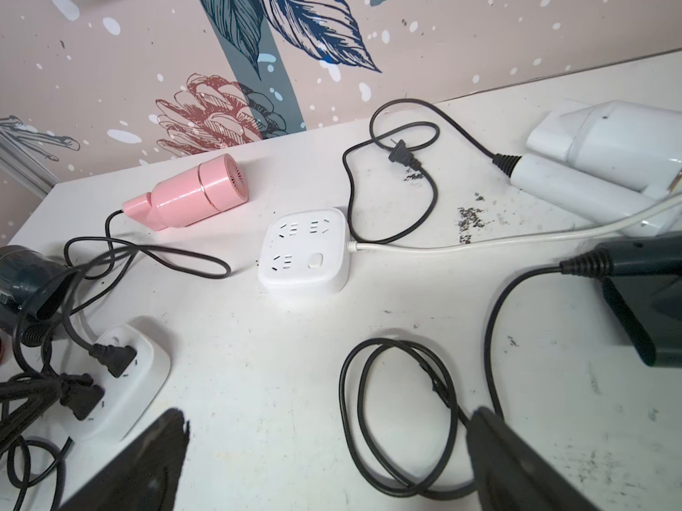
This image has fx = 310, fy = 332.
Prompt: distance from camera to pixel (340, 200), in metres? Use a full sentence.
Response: From the viewpoint of this photo, pixel (340, 200) is 0.402 m away.

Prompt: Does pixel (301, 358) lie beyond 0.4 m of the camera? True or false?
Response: False

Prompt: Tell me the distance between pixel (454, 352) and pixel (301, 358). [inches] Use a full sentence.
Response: The real-world distance between pixel (454, 352) and pixel (301, 358) is approximately 5.5 in.

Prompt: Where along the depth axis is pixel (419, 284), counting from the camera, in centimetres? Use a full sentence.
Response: Along the camera's viewing axis, pixel (419, 284) is 31.2 cm out.

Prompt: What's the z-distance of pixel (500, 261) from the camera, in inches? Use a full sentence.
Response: From where the picture was taken, pixel (500, 261) is about 11.9 in away.

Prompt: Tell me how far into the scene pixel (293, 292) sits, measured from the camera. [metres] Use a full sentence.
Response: The camera is separated from pixel (293, 292) by 0.324 m.

